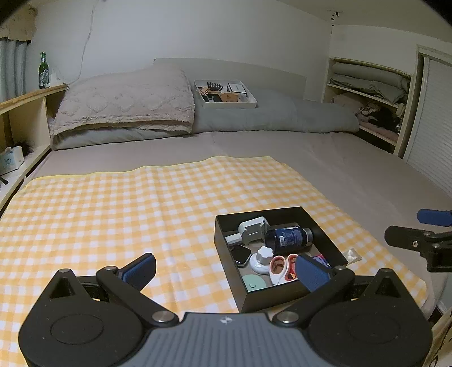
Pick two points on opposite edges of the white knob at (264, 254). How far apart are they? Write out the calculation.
Actual size ≈ 3.6 cm
Opposite edges: (260, 263), (268, 247)
Size in pixels = sqrt((268 - 260)^2 + (263 - 247)^2) = 18 px
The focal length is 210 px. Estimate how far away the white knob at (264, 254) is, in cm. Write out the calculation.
Distance from the camera = focal length * actual size / size in pixels = 210 * 3.6 / 18 = 42.0 cm
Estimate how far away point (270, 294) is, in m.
0.30
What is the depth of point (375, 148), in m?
1.23
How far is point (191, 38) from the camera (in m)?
1.17
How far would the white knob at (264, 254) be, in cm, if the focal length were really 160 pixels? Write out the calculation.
Distance from the camera = focal length * actual size / size in pixels = 160 * 3.6 / 18 = 32.0 cm
